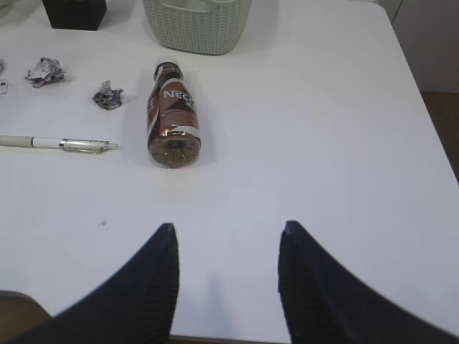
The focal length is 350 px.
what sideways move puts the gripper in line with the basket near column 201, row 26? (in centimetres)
left 2.7 cm

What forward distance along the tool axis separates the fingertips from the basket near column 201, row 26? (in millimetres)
approximately 425 mm

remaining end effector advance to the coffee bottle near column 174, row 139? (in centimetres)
approximately 24.4 cm

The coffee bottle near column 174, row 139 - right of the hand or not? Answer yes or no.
no

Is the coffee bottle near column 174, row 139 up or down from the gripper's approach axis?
down

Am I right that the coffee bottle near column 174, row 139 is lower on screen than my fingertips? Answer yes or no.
no

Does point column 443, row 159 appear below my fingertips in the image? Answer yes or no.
no

